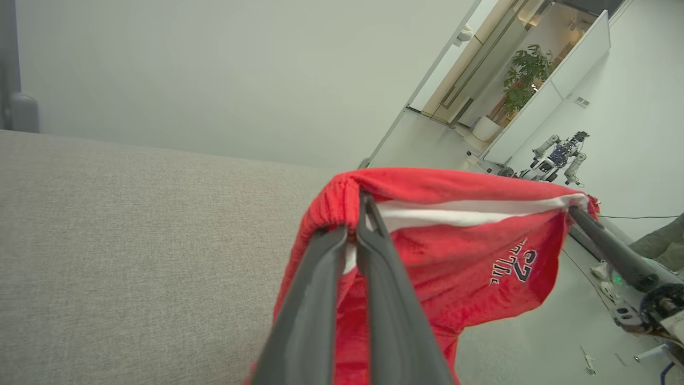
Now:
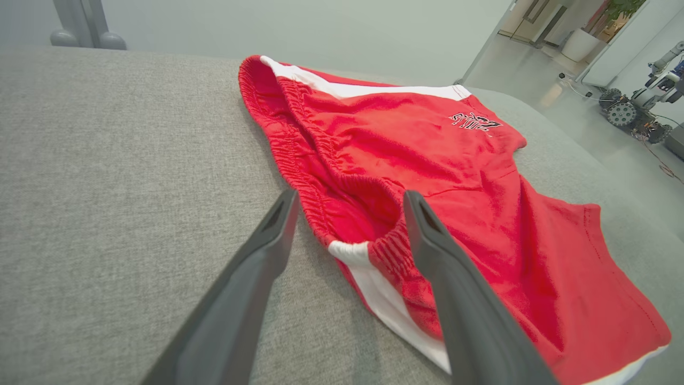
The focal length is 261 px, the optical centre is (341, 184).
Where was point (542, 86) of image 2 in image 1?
[453, 161]
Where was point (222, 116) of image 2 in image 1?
[96, 213]
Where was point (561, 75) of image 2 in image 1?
[468, 153]
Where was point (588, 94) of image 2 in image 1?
[488, 170]
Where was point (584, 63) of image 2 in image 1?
[488, 143]
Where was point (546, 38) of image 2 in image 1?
[459, 121]
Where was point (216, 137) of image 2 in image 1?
[84, 233]
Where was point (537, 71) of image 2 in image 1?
[450, 147]
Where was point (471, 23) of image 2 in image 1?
[374, 117]
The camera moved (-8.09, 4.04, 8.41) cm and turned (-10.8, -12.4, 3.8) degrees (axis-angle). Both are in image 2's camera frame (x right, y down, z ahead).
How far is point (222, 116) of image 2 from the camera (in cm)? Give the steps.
Match in image 1: (96, 213)
Lens distortion: too large to triangulate
Depth ~ 18.7 cm
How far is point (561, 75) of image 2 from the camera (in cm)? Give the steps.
Match in image 1: (468, 153)
Lens distortion: too large to triangulate
Depth ~ 270.4 cm
